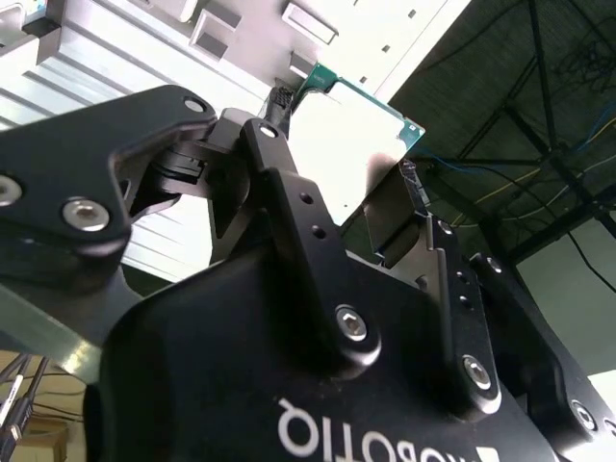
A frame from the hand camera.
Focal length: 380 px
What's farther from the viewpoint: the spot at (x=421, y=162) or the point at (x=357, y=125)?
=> the spot at (x=421, y=162)
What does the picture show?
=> A black robotic gripper holds a flat board with a green edge and a bright white face, near a pale panel with slots and ridges.
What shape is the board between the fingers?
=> It is flat and roughly rectangular.
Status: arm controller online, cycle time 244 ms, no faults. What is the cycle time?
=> The cycle time is 244 ms.
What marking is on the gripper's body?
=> It has white lettering that appears upside down and reads ROBOTIQ, partly cut off.
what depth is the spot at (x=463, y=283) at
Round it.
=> approximately 4 inches
